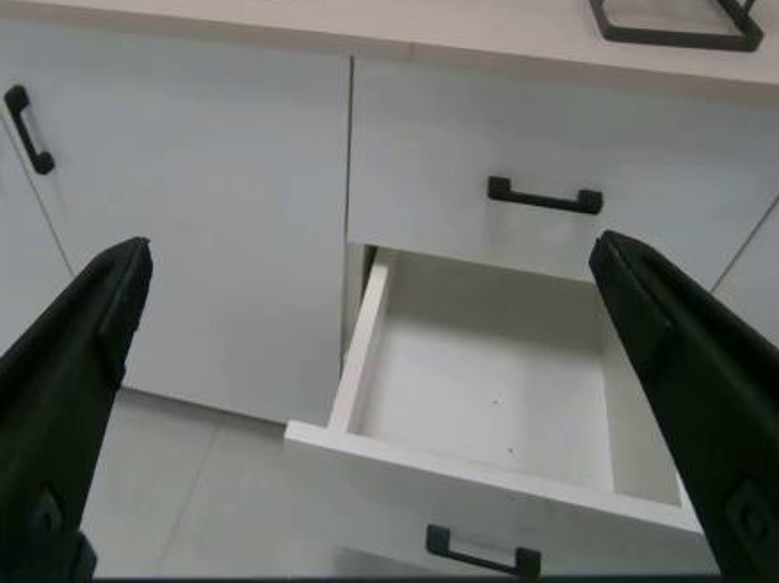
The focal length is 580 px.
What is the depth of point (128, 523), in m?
0.93
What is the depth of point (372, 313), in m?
0.61
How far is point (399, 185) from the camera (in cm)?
56.3
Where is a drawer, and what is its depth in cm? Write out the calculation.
Pixel: (685, 160)
Opposite edges: (352, 153), (766, 206)
Size in pixels = √((766 - 352)² + (206 - 153)²) = 417 px
Real size ≈ 36.6 cm
Distance from the camera = focal length × real size / size in pixels = 580 × 36.6 / 417 = 50.9 cm
